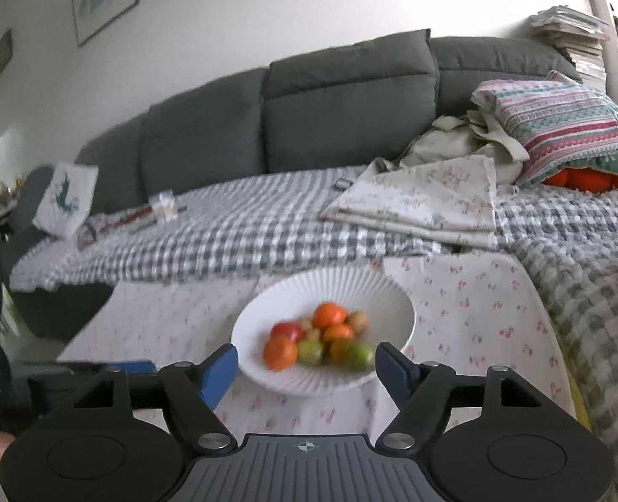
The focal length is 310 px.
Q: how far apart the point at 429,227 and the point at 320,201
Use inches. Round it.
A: 10 inches
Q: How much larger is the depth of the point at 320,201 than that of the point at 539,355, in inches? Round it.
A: 17 inches
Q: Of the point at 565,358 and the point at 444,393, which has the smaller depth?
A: The point at 444,393
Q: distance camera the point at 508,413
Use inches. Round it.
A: 2 inches
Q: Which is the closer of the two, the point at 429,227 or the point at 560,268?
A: The point at 560,268
